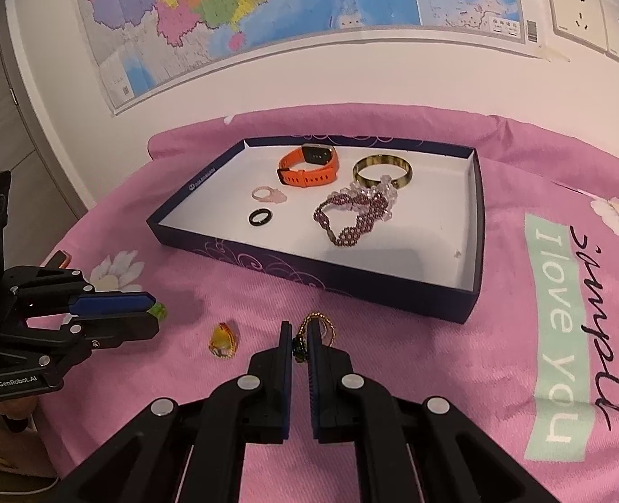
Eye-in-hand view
Input: Say the depth of the dark blue tray at pixel (323,281).
Output: 0.177 m, roughly.
Input: If you measured straight from the dark blue tray at pixel (323,281) to the point at (134,399) with a ruler, what would you get?
Output: 0.159 m
Input: What depth does the camera see the pink cloth at pixel (431,378) at?
Output: 0.128 m or so.
Input: For this image, is the camera closer to the point at (220,366) or not, when compared with the point at (362,126)?
Output: Yes
Input: Compare the depth of the point at (134,56) and the point at (423,227). Which is farther?
Output: Farther: the point at (134,56)
Input: So how far away from us is the point at (237,41) in this picture?
Output: Approximately 0.335 m.
